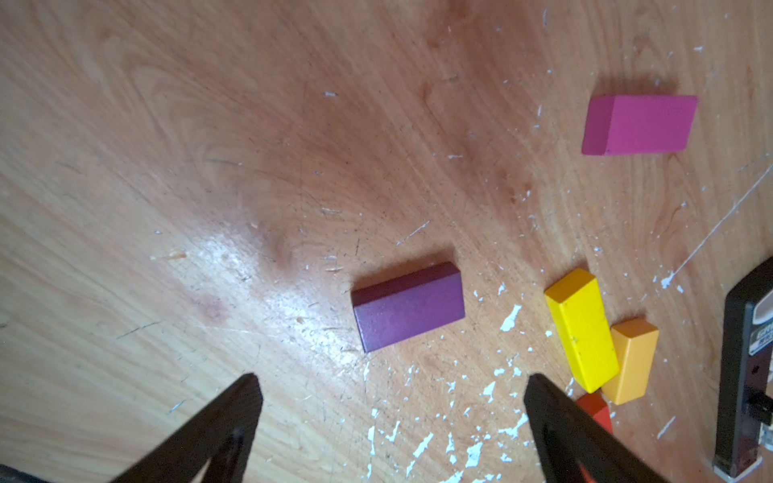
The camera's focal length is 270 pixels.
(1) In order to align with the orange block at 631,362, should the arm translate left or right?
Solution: right
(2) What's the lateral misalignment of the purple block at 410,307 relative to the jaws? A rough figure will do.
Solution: 1 cm to the right
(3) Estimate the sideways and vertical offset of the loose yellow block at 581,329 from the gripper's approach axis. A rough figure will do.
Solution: 13 cm to the right, then 5 cm down
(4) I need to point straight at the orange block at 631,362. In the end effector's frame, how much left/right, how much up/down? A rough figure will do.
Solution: 18 cm to the right, then 8 cm down
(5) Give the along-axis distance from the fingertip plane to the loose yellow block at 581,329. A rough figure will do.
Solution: 7 cm
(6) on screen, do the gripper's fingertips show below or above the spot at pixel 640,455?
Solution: above
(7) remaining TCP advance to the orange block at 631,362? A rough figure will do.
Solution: 8 cm
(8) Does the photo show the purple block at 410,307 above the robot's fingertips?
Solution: yes
